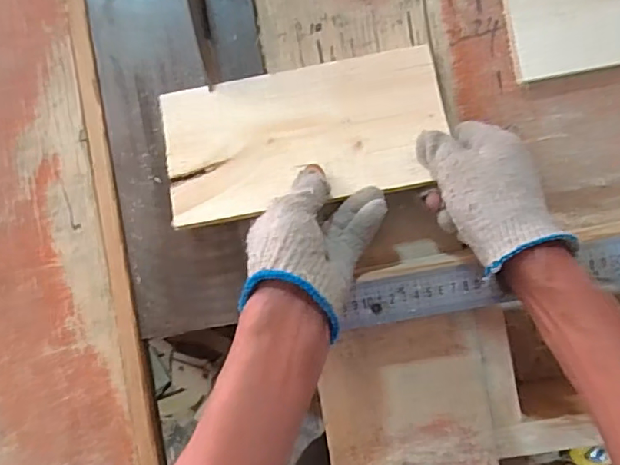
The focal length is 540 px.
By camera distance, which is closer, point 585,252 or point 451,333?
point 585,252

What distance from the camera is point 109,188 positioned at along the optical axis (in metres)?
0.48

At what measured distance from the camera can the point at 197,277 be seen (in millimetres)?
492

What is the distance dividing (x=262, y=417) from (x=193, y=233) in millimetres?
209

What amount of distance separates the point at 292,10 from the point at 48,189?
0.901 feet

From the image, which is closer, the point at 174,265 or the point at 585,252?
the point at 585,252

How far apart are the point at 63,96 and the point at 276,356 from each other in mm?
322

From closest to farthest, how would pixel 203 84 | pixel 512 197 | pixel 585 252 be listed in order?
pixel 512 197 → pixel 585 252 → pixel 203 84

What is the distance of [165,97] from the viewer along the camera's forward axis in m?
0.47

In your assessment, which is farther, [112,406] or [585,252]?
[112,406]

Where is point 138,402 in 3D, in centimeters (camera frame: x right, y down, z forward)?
(-15.5, 15.3, 48.0)

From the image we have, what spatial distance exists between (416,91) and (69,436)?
17.03 inches

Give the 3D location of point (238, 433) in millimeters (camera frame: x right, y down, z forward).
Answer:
(-44, 122, 326)

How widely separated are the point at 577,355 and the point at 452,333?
0.14 metres

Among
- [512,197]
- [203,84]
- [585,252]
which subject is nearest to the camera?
[512,197]

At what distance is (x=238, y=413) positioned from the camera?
32.9 cm

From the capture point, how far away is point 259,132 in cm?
46.2

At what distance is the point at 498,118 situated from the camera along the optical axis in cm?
47.5

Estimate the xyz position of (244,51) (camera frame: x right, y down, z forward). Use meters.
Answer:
(-0.060, -0.166, 0.488)

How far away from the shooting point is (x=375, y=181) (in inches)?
17.36

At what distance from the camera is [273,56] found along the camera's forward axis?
1.589ft

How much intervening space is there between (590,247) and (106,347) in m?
0.42

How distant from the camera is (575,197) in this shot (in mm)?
480
